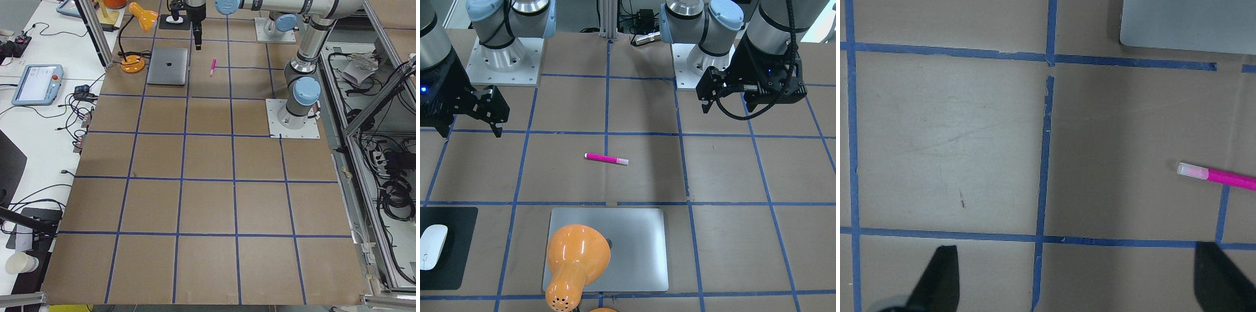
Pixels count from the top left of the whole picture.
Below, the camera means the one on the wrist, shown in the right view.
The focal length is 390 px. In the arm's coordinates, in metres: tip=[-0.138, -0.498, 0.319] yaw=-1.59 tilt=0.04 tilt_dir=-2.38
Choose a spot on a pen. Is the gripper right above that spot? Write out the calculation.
Pen: pixel (1227, 177)
Spot straight below the gripper: (1047, 122)
Offset right in the picture ≈ 0.223 m
Offset up in the picture ≈ -0.074 m
Picture right, in the arm's axes = (cos(yaw), sin(yaw)) = (cos(-1.59), sin(-1.59)) = (-0.019, -1.000)
Picture up, in the arm's axes = (-sin(yaw), cos(yaw)) = (1.000, -0.019)
Move = offset right × picture right + offset up × picture up = 0.223 × (-0.019, -1.000) + (-0.074) × (1.000, -0.019) = (-0.078, -0.222) m
New position = tip + move = (-0.138, -0.498) + (-0.078, -0.222) = (-0.216, -0.720) m
Length of the move = √((-0.078)² + (-0.222)²) = 0.235 m
Lined up (within 0.02 m)? 0.235 ≥ 0.02, so no
